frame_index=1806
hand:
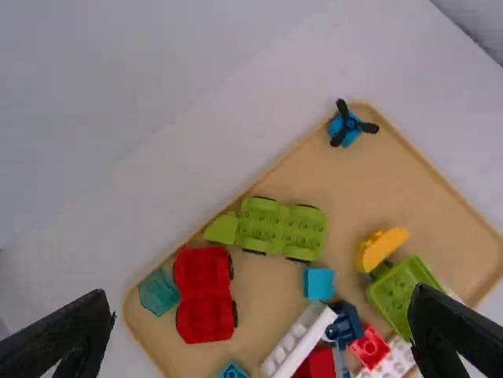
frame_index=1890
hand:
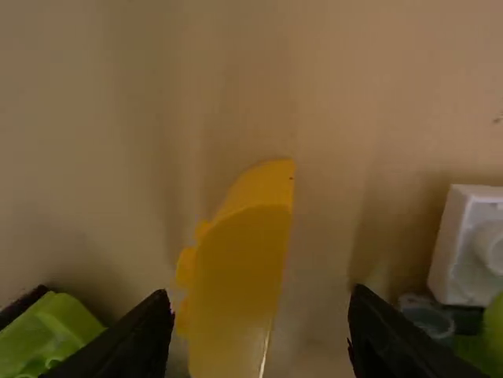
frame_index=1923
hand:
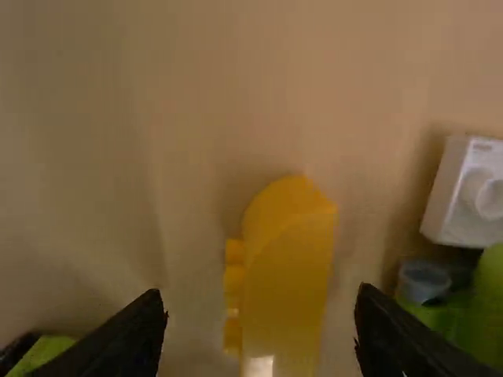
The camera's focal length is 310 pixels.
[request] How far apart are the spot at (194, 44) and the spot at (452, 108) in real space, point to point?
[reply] 3 inches
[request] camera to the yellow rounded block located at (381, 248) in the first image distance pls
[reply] 13 inches
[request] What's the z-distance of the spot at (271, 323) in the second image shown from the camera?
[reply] 3 inches
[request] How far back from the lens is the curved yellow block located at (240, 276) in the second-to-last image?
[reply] 3 inches
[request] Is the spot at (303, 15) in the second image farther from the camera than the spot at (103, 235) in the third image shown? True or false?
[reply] false
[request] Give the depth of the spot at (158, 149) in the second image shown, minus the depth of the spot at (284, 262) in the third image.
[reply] 1 inch
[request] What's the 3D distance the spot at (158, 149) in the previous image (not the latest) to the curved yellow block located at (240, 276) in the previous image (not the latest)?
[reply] 2 inches
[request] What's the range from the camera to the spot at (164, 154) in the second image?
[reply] 4 inches
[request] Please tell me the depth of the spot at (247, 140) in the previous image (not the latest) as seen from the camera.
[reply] 4 inches
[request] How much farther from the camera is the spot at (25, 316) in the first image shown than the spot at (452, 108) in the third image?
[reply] 10 inches
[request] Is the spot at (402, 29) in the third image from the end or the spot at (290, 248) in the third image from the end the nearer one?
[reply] the spot at (290, 248) in the third image from the end
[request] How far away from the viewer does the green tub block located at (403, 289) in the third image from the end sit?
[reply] 13 inches
